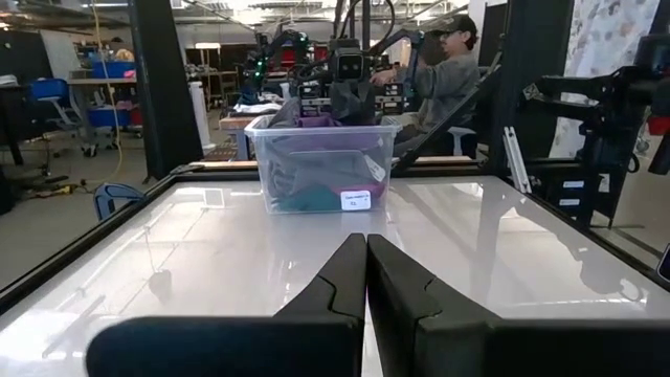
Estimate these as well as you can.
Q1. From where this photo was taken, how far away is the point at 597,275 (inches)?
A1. Estimated at 15.9 in.

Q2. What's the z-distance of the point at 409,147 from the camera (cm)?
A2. About 77.1 cm from the camera.

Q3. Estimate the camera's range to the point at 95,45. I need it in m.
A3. Maybe 4.509 m.

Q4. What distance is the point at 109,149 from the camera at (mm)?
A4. The camera is 4833 mm from the point at 109,149.

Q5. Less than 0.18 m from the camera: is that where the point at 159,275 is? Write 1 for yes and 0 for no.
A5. 0

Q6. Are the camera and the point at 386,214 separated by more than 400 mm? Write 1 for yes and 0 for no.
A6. 1

